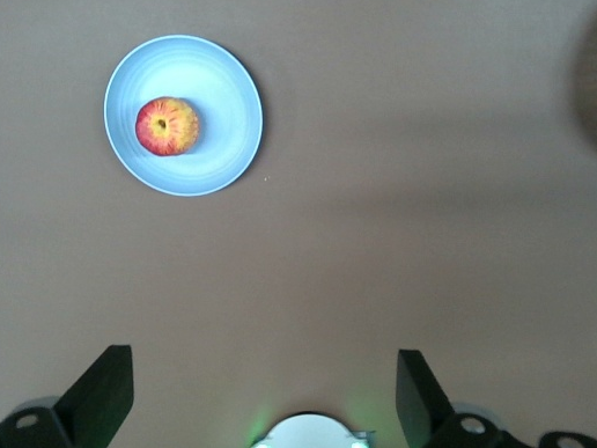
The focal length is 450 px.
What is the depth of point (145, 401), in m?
0.709
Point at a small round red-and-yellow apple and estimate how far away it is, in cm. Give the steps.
Position in the image: (168, 125)
Edges: (135, 126), (199, 126)
Apparent span = 199 - 135 = 64 px
Actual span ~ 7.4 cm
Depth = focal length * actual span / apparent span = 450 * 7.4 / 64 = 52.0 cm
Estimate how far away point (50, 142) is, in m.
0.597
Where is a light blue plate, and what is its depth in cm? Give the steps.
Position in the image: (189, 67)
Edges: (183, 35), (183, 195)
Apparent span = 195 - 35 = 160 px
Actual span ~ 19.9 cm
Depth = focal length * actual span / apparent span = 450 * 19.9 / 160 = 56.0 cm
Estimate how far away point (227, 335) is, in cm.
67.2
